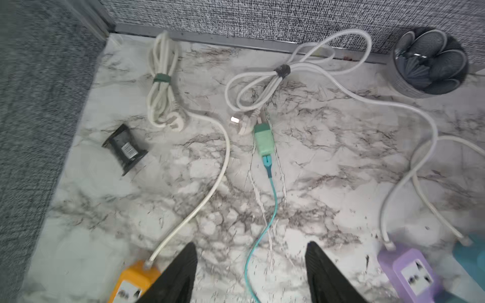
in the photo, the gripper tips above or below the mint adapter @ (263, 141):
below
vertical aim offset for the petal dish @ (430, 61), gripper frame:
up 3.6 in
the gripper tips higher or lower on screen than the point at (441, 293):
higher
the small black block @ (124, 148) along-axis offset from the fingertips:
7.9 in
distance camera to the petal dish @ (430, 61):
11.4 in
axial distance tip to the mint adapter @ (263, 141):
7.7 in
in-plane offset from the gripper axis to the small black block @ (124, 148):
left 8.3 in / down 1.3 in
